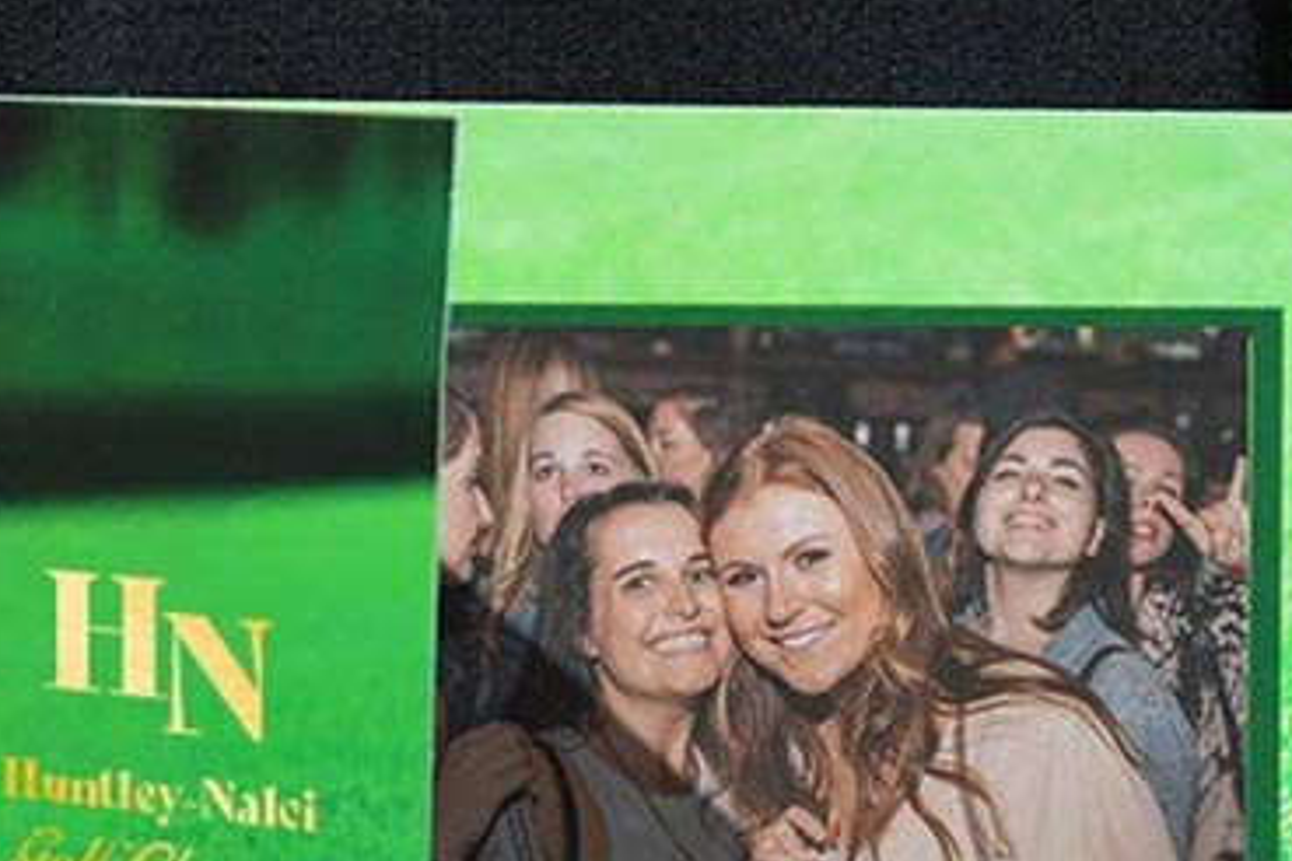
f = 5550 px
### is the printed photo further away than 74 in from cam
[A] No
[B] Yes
A

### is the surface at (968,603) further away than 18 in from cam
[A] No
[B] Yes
B

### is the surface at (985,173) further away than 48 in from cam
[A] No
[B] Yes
A

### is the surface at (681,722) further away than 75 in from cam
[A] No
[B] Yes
A

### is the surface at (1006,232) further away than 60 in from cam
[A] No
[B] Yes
A

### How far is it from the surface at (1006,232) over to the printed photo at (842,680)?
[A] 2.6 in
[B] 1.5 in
A

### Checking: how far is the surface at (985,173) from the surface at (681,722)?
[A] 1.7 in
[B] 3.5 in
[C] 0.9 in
B

